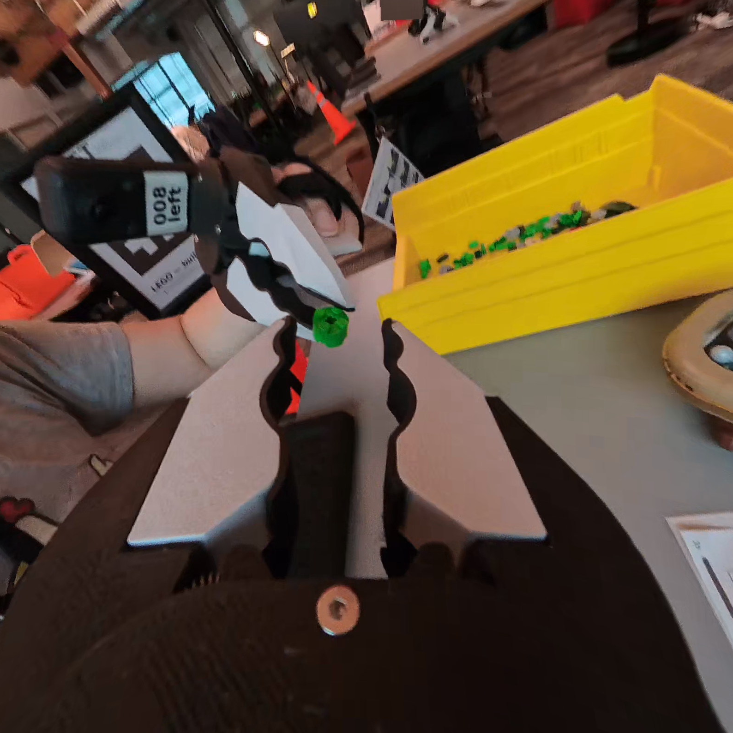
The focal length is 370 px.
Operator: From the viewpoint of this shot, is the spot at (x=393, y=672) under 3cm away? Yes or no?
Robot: No.
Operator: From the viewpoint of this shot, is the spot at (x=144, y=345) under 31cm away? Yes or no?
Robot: No.
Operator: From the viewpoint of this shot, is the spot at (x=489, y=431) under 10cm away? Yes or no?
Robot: Yes.
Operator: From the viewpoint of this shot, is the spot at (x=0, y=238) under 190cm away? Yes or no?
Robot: No.
